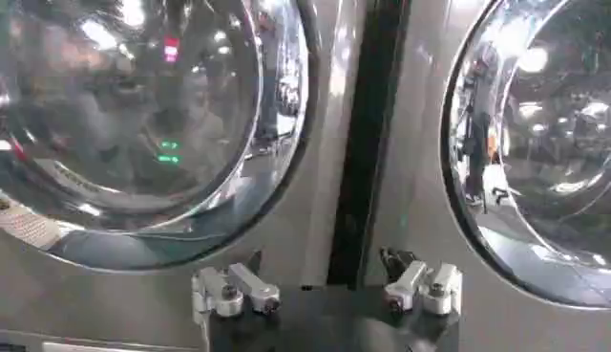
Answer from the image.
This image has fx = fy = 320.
Seen from the camera, the surface at <200, 108> lies at a depth of 19.7 inches.
Seen from the camera, the surface at <161, 282> lies at a depth of 21.3 inches.
Seen from the camera, the surface at <312, 236> lies at a depth of 22.3 inches.
